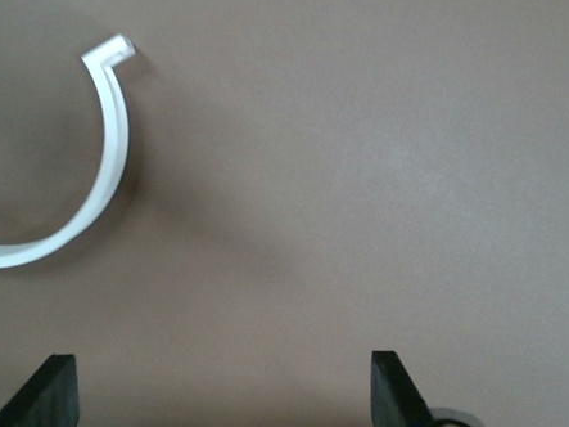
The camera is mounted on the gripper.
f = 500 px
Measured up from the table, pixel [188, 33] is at 0.0 centimetres.
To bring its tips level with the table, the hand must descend 14.8 centimetres.
